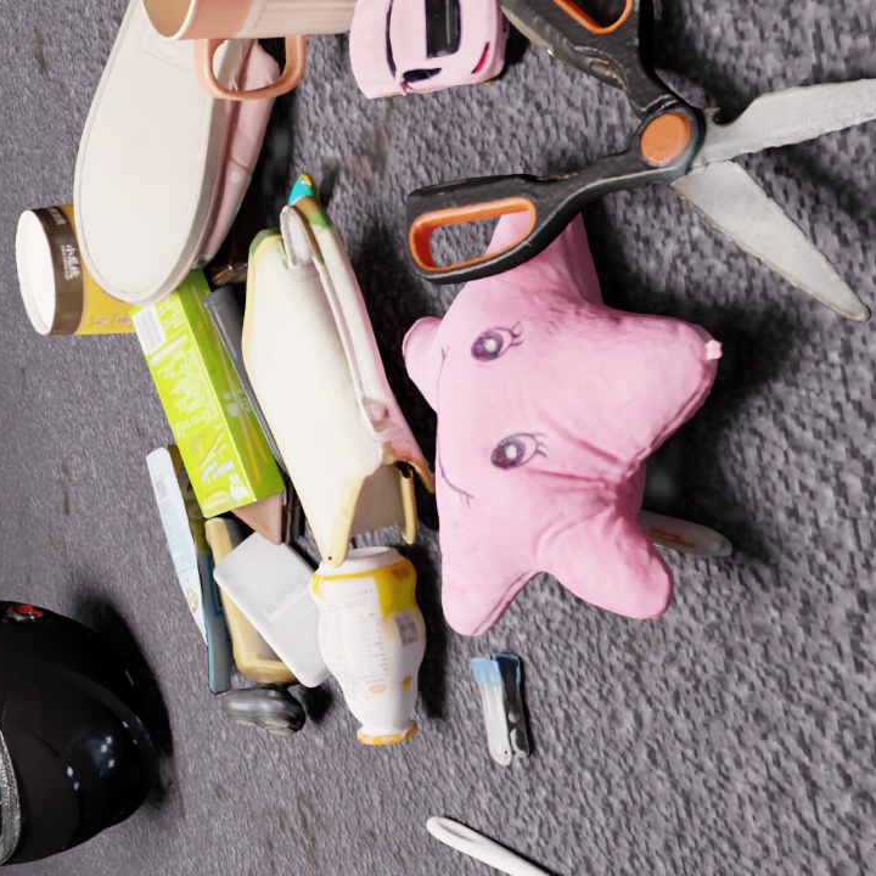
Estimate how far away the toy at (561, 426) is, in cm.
46.6
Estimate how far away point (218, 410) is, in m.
0.737
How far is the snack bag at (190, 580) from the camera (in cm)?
86.8
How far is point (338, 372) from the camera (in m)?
0.555
